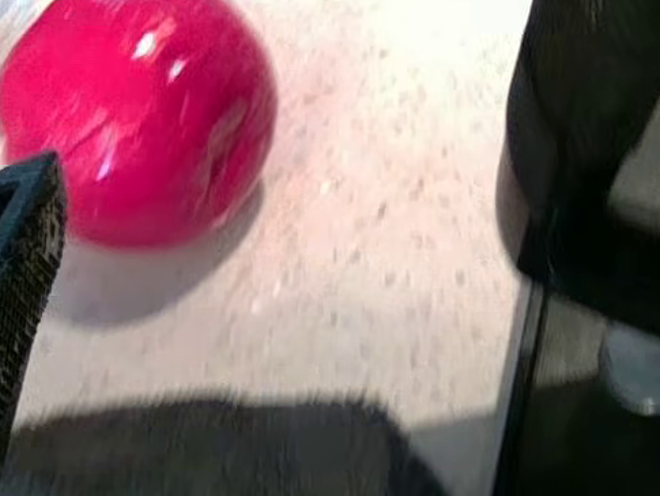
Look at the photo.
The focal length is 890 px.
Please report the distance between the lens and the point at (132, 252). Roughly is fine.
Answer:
27cm.
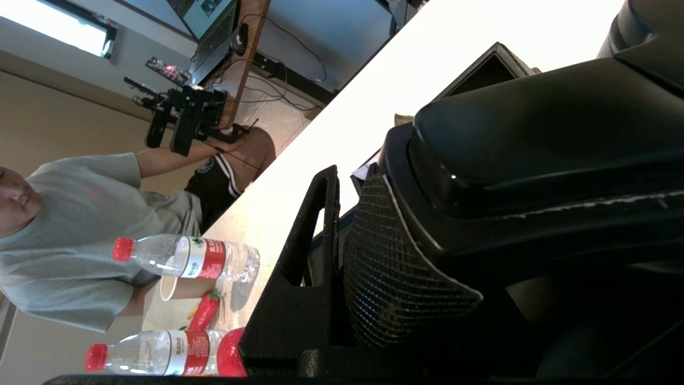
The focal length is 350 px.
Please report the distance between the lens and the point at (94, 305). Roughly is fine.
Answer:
97cm.
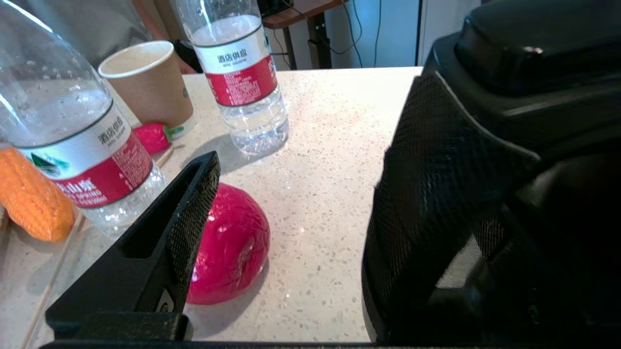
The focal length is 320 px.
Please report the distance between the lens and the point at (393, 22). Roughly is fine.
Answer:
149cm.
